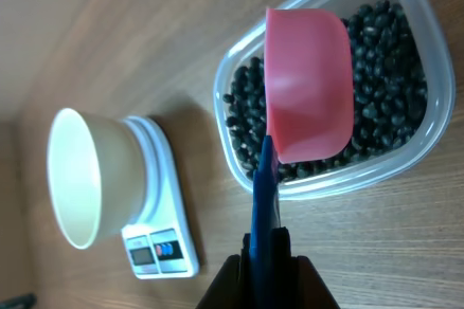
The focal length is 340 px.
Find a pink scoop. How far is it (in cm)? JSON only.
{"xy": [308, 58], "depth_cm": 13.7}
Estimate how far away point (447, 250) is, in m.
0.229
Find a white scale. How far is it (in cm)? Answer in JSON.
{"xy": [155, 233], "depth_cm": 44.2}
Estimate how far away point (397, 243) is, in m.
0.252
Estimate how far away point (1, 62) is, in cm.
71.8
